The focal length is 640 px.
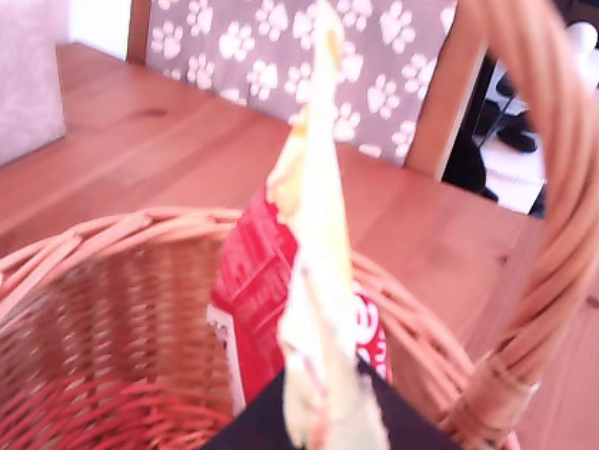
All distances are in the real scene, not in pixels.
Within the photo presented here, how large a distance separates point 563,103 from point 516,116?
53.22 inches

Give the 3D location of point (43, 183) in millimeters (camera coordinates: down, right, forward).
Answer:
(-29, -180, 458)

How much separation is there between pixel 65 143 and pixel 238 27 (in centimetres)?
17.6

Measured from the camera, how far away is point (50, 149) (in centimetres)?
49.2

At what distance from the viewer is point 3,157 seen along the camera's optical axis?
46.2 cm

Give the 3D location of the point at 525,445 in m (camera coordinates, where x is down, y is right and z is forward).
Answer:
(0.112, 0.115, 0.331)

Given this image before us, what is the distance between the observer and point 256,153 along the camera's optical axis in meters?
0.523

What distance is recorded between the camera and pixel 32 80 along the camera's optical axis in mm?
454

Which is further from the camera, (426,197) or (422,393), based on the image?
(426,197)

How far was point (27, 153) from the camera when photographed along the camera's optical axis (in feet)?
1.579

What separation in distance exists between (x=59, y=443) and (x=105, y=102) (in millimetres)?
366

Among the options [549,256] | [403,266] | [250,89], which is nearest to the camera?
[549,256]

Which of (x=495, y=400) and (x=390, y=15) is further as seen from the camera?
(x=390, y=15)

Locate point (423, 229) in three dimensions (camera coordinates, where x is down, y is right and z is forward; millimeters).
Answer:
(3, 90, 467)

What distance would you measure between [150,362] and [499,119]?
4.086 ft

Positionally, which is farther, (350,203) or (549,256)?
(350,203)

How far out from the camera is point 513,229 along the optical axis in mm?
480

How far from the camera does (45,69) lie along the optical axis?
1.511 feet

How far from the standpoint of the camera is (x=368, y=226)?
463mm

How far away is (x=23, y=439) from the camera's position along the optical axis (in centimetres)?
23.8

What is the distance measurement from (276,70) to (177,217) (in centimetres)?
33.0

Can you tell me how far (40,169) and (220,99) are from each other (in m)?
0.183

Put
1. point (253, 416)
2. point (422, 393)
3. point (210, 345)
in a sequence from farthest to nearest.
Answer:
point (210, 345) → point (422, 393) → point (253, 416)
